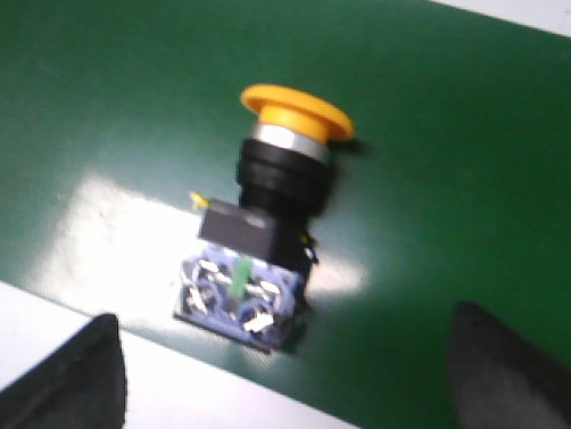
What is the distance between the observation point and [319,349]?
0.637 ft

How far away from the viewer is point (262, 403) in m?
0.263

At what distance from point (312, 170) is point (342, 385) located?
0.242 ft

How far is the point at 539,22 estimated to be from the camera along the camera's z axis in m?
0.277

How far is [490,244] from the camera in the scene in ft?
0.639

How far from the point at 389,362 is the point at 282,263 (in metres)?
0.052

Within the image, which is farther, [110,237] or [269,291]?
[110,237]

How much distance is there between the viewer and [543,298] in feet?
0.624

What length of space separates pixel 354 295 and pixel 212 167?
7.0cm

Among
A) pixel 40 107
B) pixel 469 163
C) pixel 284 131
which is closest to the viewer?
pixel 284 131

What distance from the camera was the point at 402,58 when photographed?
0.685ft

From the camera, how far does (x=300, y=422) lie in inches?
10.24

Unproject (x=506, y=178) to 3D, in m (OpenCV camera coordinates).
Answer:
(0.078, -0.013, 0.198)

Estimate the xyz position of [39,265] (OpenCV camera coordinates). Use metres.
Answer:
(-0.092, 0.019, 0.210)

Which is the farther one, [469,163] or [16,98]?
[16,98]

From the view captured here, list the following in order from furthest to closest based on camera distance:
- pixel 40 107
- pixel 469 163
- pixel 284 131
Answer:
pixel 40 107, pixel 469 163, pixel 284 131

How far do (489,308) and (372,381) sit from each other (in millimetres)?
46

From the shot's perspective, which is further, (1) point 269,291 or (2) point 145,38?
(2) point 145,38

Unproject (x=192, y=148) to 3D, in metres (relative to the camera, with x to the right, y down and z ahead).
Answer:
(-0.035, -0.025, 0.211)

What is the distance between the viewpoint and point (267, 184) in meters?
0.174

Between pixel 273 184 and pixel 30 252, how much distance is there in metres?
0.102

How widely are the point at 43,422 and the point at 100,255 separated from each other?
0.436 feet

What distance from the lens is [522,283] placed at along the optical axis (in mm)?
192
